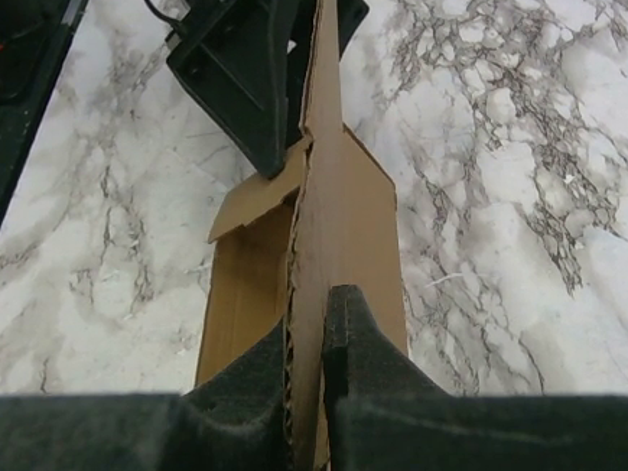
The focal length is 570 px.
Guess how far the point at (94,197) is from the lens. approx. 0.416 m
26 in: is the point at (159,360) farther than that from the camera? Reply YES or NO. NO
